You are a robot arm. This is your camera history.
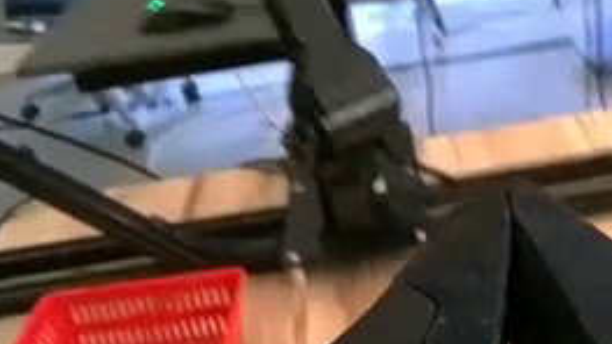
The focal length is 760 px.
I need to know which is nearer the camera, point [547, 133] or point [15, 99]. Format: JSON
{"value": "point [547, 133]"}

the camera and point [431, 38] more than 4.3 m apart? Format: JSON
{"value": false}

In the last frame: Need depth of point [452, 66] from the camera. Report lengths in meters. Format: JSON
{"value_m": 2.90}

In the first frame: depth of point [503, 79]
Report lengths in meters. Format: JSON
{"value_m": 2.70}

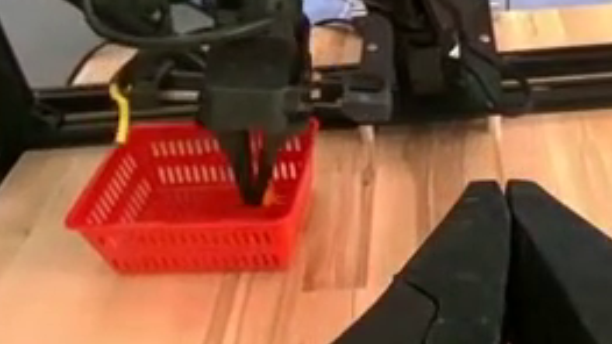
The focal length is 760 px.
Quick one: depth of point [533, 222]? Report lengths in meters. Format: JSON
{"value_m": 0.09}

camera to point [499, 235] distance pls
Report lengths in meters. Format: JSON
{"value_m": 0.08}

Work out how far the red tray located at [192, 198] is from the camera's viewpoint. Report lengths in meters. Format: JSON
{"value_m": 0.62}

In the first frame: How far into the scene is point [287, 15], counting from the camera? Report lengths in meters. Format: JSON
{"value_m": 0.60}

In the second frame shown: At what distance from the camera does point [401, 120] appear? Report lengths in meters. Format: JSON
{"value_m": 0.65}

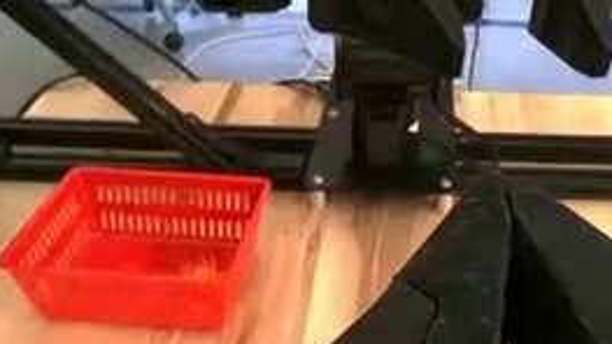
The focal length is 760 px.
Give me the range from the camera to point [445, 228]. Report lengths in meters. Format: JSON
{"value_m": 0.09}

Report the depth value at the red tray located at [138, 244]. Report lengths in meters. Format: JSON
{"value_m": 0.62}

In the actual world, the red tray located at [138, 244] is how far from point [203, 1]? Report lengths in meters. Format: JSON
{"value_m": 0.38}

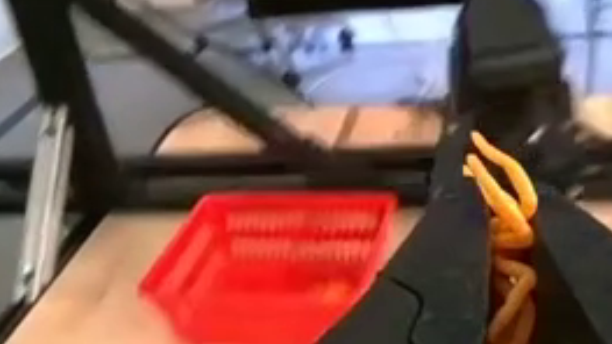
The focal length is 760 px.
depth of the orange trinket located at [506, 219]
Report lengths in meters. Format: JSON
{"value_m": 0.09}

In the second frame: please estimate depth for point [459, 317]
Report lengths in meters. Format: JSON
{"value_m": 0.07}

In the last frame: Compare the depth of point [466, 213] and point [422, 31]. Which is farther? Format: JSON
{"value": "point [422, 31]"}

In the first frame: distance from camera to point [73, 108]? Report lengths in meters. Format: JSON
{"value_m": 3.16}

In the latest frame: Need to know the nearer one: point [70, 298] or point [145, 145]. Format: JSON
{"value": "point [70, 298]"}

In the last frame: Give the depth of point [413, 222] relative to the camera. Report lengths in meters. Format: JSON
{"value_m": 0.62}

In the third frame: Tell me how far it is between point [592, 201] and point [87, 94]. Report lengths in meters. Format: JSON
{"value_m": 0.51}

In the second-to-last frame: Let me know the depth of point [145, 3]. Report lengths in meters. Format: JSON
{"value_m": 3.08}

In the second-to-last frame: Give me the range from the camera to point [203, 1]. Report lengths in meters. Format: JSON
{"value_m": 0.27}

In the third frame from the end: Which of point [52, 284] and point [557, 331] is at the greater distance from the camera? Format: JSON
{"value": "point [52, 284]"}

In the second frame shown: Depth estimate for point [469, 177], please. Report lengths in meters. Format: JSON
{"value_m": 0.58}

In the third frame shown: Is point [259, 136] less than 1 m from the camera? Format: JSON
{"value": true}

